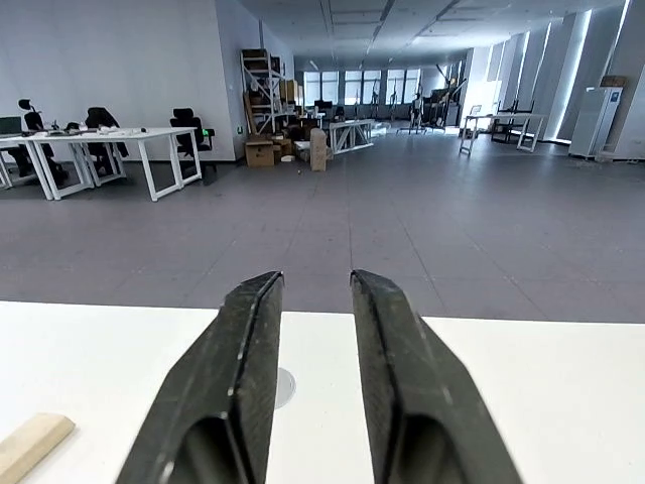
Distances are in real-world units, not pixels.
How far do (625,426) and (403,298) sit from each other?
15.85 inches

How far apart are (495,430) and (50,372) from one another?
482mm

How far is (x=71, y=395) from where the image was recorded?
13.26 inches

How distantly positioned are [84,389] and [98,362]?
43 mm

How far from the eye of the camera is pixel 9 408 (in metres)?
0.317

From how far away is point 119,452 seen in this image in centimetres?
28.2

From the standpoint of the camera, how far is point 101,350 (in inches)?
15.71

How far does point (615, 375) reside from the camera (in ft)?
1.185

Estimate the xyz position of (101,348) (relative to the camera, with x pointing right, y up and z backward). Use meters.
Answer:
(-0.288, -0.115, -0.403)

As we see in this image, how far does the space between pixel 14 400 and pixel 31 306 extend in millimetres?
214

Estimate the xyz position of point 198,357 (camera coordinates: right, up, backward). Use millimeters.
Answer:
(-25, -20, -62)

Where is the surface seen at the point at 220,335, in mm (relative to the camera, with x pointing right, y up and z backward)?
(-21, -16, -66)

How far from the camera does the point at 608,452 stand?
280mm

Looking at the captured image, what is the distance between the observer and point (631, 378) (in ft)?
1.170

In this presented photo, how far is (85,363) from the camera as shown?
379mm

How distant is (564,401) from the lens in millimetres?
332

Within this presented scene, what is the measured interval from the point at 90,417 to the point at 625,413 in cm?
55.9

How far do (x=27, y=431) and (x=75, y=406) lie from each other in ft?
0.162
